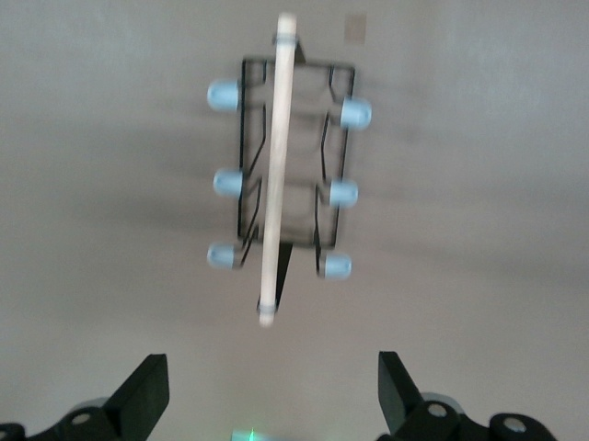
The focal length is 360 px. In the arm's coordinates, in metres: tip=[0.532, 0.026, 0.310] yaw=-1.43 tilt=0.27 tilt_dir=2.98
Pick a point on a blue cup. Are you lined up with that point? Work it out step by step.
Blue cup: pixel (224, 91)
Spot straight below the gripper: (309, 189)
Gap right in the image ≈ -0.059 m
Gap up in the image ≈ 0.119 m
Image right, in the arm's axes = (cos(yaw), sin(yaw)) = (cos(-1.43), sin(-1.43)) = (0.140, -0.990)
Image up, in the arm's axes = (-sin(yaw), cos(yaw)) = (0.990, 0.140)
Move = gap right × image right + gap up × image up = -0.059 × (0.140, -0.990) + 0.119 × (0.990, 0.140) = (0.110, 0.075) m
New position = tip + move = (0.532, 0.026) + (0.110, 0.075) = (0.642, 0.101) m
Distance to move = √(0.110² + 0.075²) = 0.133 m
Lined up (within 0.02 m)? 0.133 ≥ 0.02, so no
